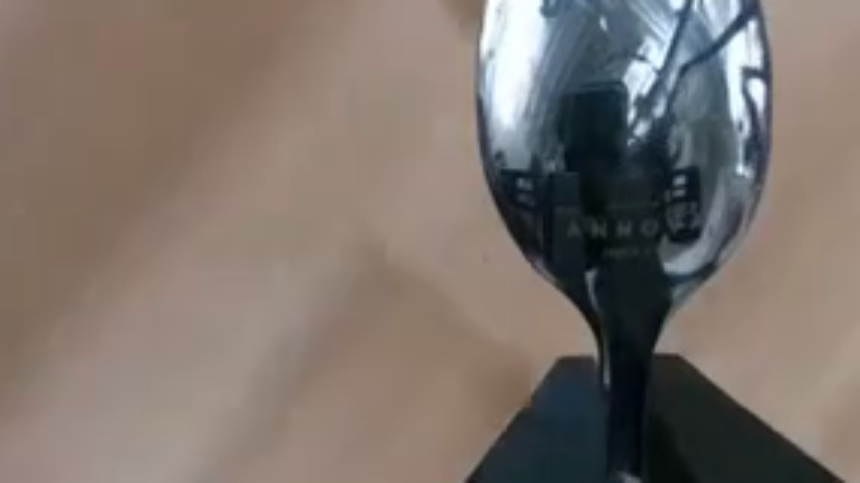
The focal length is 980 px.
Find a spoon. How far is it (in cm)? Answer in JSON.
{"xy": [623, 40], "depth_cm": 9.3}
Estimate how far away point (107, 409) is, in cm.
16.7
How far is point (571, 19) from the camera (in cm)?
9.4
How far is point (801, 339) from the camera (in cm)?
18.3
